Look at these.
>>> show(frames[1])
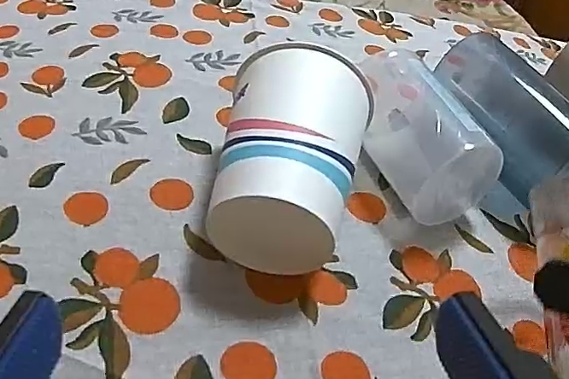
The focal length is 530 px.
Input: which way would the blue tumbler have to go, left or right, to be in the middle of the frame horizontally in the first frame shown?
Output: left
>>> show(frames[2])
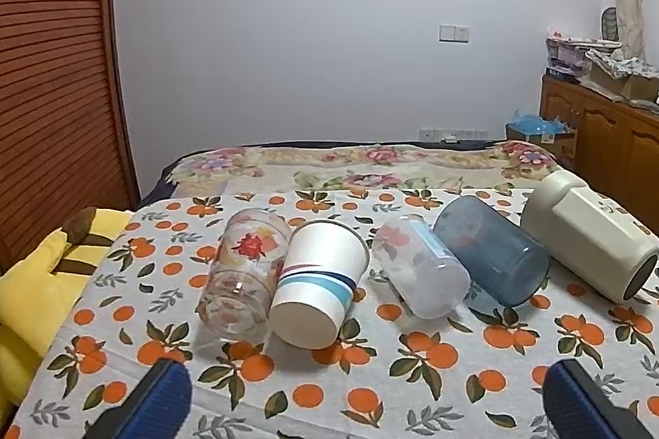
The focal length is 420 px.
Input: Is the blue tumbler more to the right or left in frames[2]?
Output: right
